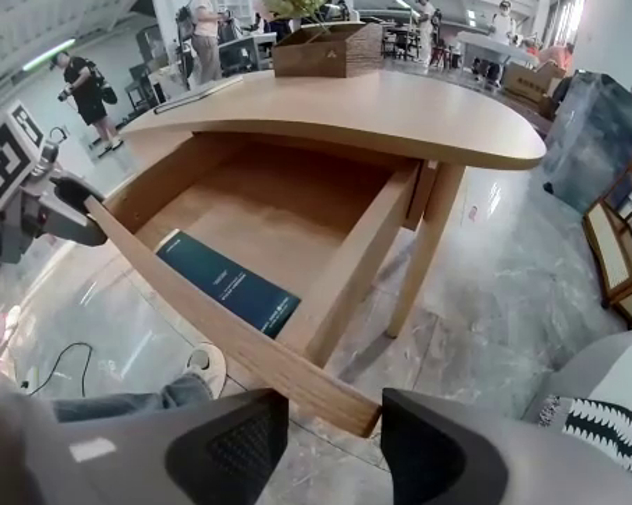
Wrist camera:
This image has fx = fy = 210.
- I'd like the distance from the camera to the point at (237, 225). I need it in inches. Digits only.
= 7.8
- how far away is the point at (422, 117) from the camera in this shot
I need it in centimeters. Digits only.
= 17.5
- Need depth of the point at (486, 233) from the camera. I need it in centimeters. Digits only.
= 64.6
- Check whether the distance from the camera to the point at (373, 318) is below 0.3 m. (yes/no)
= No
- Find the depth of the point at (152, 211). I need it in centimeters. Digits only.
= 23.1
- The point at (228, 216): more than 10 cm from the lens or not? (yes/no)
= Yes
